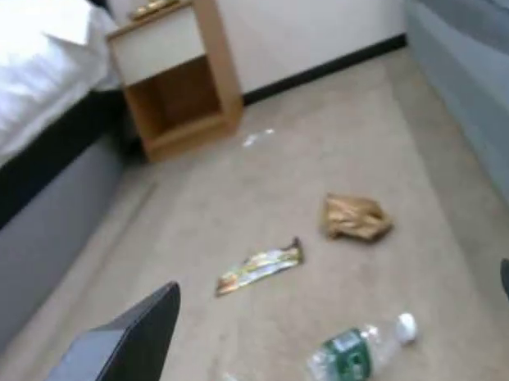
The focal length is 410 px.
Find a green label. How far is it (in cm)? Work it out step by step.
Position in the image: (347, 349)
Edges: (333, 366), (369, 354)
Size in the image = √((369 - 333)² + (366 - 354)²) = 38 px
Real size ≈ 5.4 cm
Depth = focal length × real size / size in the image = 410 × 5.4 / 38 = 58.3 cm
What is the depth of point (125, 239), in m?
1.288
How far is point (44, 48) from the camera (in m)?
1.289
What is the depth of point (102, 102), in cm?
166.5
